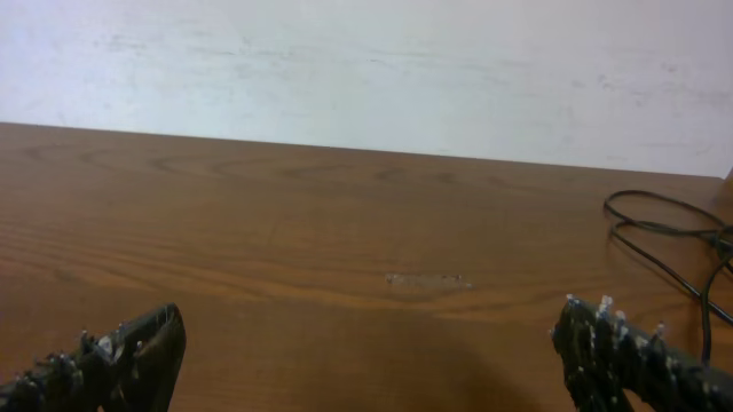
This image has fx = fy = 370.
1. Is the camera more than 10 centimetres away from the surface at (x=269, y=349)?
yes
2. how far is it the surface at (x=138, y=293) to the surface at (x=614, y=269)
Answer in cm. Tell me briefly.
46.3 centimetres
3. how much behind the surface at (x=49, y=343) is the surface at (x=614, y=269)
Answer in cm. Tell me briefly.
10.9 centimetres more distance.
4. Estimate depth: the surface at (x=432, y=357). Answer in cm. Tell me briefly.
That's 28.3 centimetres.
